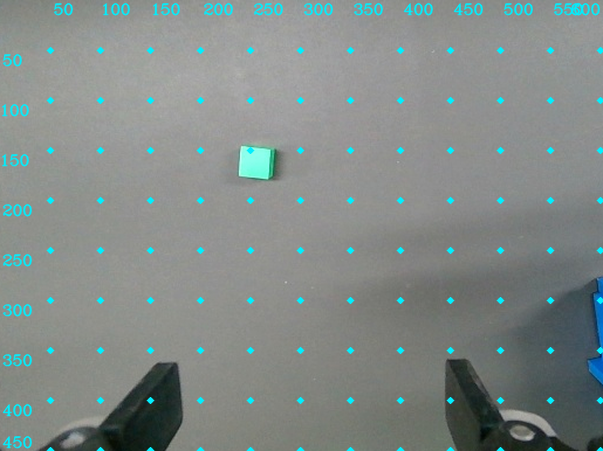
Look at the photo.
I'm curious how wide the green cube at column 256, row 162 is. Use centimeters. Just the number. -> 4.2
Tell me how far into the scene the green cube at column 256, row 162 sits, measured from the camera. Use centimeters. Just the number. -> 53.5
